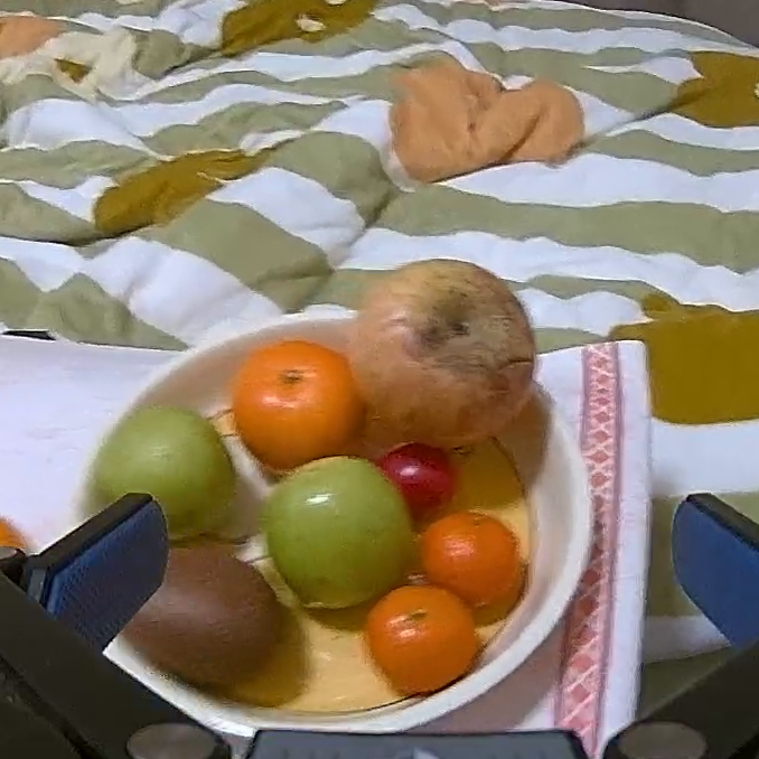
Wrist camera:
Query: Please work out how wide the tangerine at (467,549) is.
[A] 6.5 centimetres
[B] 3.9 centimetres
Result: [B]
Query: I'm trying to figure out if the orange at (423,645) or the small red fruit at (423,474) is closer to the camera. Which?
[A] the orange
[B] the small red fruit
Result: [A]
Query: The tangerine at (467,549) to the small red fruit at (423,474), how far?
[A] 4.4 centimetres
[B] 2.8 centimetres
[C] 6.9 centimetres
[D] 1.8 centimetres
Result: [A]
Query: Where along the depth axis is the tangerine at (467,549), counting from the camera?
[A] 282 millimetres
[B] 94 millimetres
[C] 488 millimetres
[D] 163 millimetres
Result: [A]
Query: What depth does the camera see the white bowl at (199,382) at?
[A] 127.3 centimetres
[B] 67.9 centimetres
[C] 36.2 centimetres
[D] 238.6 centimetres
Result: [C]
